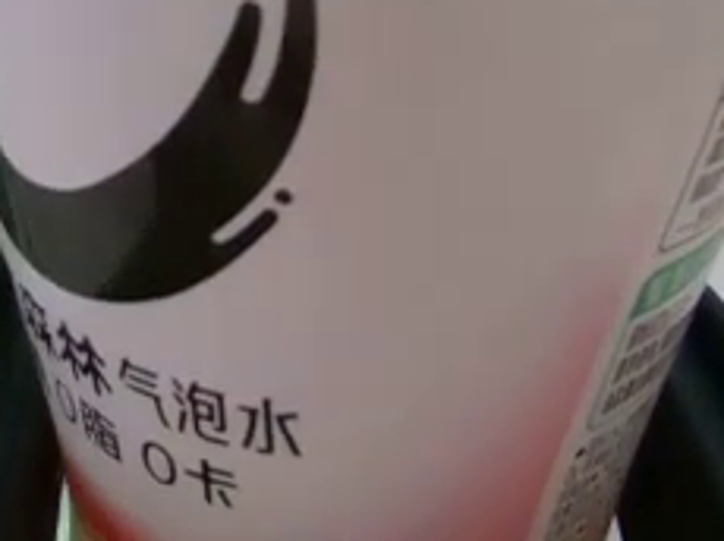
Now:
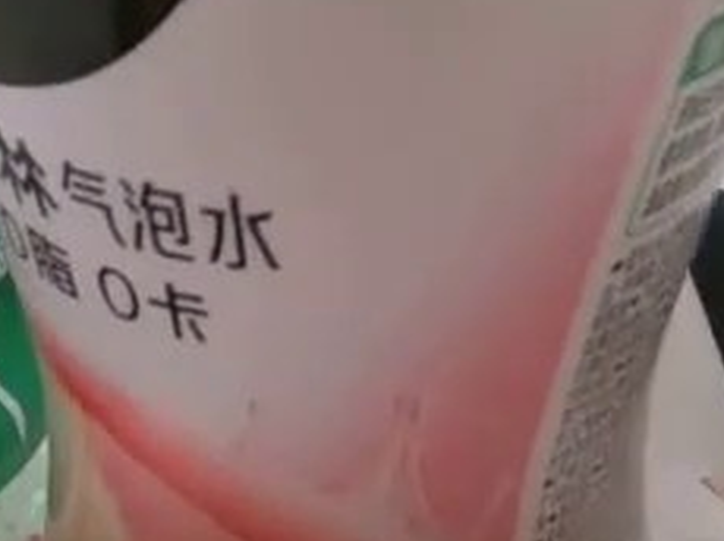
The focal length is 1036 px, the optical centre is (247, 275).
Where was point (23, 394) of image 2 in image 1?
hidden
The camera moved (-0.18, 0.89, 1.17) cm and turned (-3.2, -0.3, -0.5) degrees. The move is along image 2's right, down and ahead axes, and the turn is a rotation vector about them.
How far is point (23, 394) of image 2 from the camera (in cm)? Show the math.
Match in image 1: hidden, so can't triangulate
Estimated depth ~ 14.5 cm
